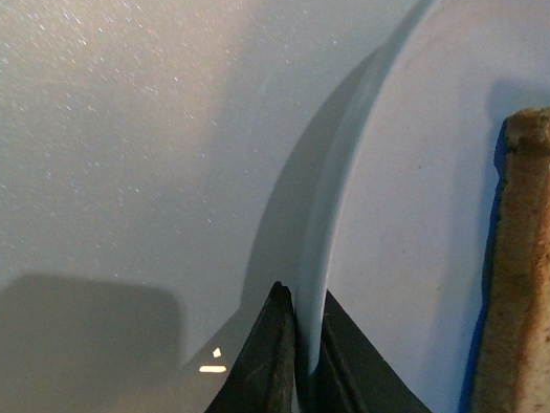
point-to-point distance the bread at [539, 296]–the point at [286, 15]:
4.0in
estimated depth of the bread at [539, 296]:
4.5in
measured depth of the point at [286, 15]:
4.1in
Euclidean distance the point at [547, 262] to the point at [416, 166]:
1.7in
